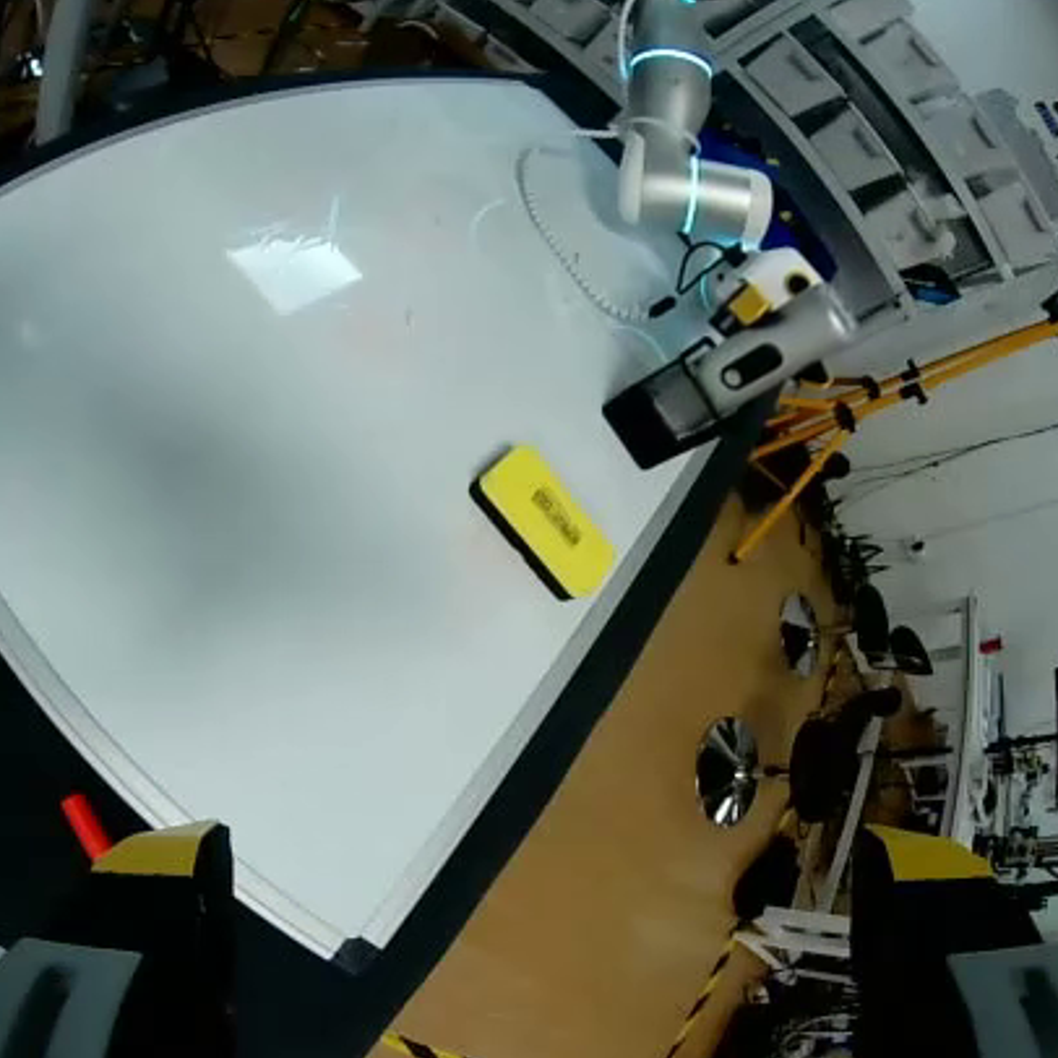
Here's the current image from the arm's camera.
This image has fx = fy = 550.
Give me a length estimate for the yellow eraser at column 519, row 493.
a. 36.5cm
b. 67.0cm
c. 10.9cm
d. 19.9cm
c.
How far off is the yellow eraser at column 519, row 493 from whoever took this picture?
a. 62.5cm
b. 20.9cm
c. 36.2cm
c.
